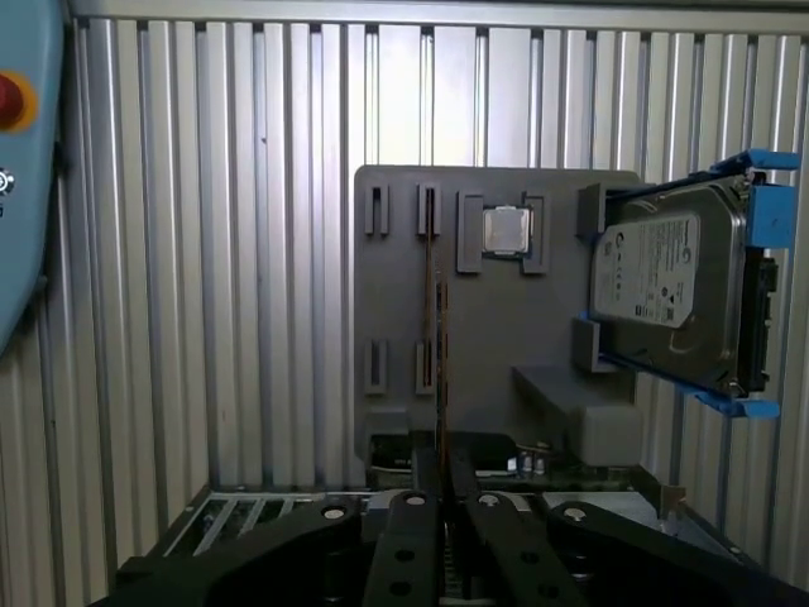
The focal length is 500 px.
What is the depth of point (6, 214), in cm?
31.4
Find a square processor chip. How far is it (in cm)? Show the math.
Position in the image: (506, 230)
Edges: (506, 206), (506, 256)
Apparent size = 256 − 206 = 50 px
Actual size ≈ 3.4 cm
Distance = focal length × actual size ÷ apparent size = 500 × 3.4 ÷ 50 = 34.0 cm
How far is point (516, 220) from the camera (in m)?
0.347
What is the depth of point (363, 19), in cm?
34.7
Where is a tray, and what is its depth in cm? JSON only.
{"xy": [506, 334], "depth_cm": 36.4}
